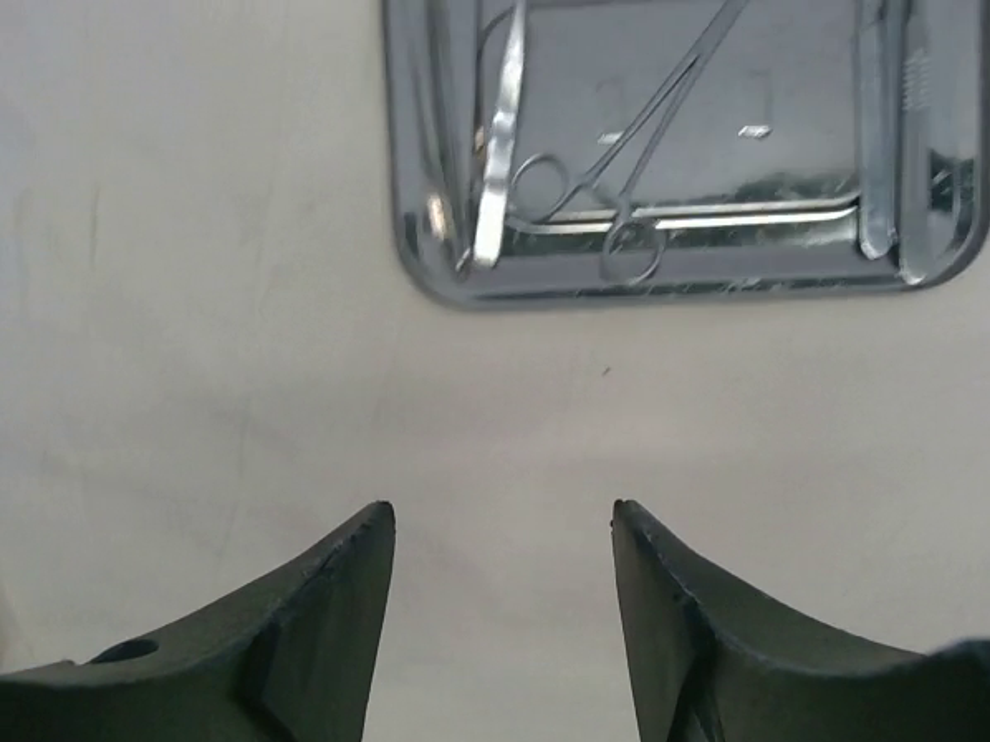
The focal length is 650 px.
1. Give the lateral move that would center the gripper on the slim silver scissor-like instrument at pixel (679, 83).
0.068 m right
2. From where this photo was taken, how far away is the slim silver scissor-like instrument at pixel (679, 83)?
0.268 m
